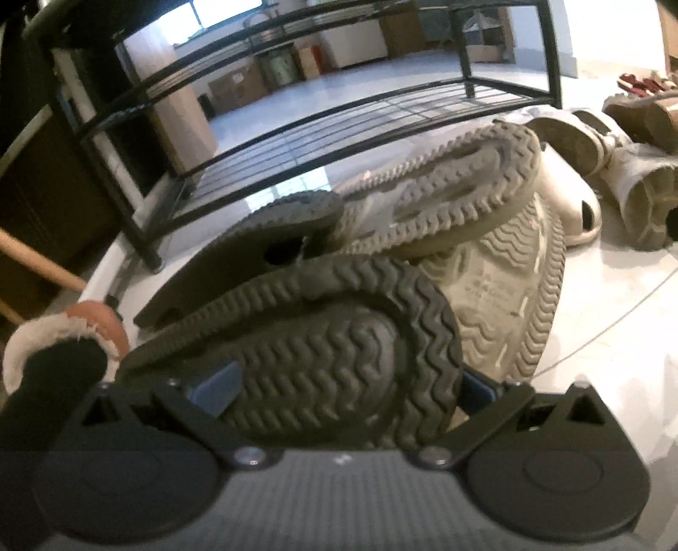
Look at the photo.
From the camera, how far is the surface at (164, 241) in meters? Just the number. 0.533
Identify the one closer to the camera: the surface at (545, 111) or the surface at (192, 123). surface at (545, 111)
Not the pixel distance, the real one: how far is the surface at (589, 271) from the surface at (192, 123) in meters? Just the number. 1.031
what is distance of the surface at (340, 376) to the camera
(Unit: meters) Just the number. 0.117
Quick one: depth of the surface at (233, 463) in meters? Just the number. 0.055
How far off is the surface at (553, 157) from whoever took this picture in meters? Just the number. 0.247
In this picture, how far from the camera is the surface at (589, 271) in meters? Just the number. 0.211
